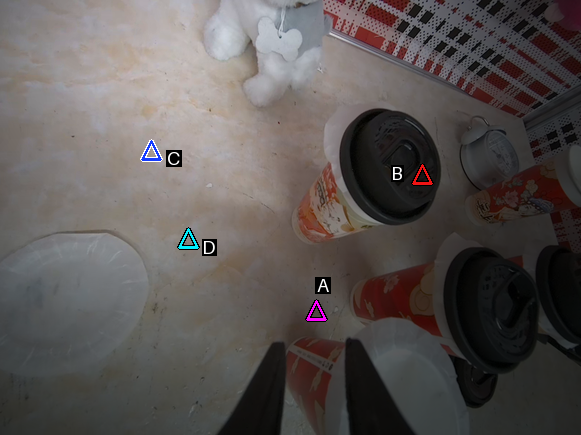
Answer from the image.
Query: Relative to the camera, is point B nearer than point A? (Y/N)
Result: Y
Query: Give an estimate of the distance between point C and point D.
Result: 108 millimetres
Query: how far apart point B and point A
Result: 211 millimetres
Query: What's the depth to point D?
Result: 293 millimetres
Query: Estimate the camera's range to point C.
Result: 306 millimetres
